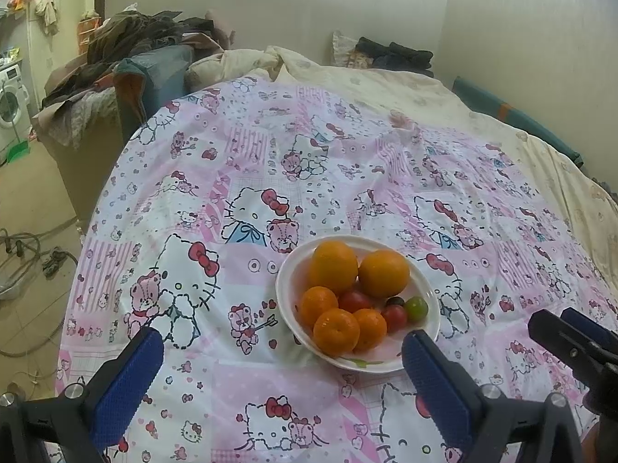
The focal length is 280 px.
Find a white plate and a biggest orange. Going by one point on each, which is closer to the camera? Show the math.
White plate: pixel (383, 360), depth ≈ 25.9 cm
Biggest orange: pixel (332, 268), depth ≈ 29.7 cm
Comparison: 25.9 < 29.7
Closer to the camera: white plate
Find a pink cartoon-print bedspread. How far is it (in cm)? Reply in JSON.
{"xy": [248, 437], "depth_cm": 19.7}
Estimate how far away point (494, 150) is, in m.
0.70
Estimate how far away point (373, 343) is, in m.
0.26
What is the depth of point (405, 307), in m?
0.30
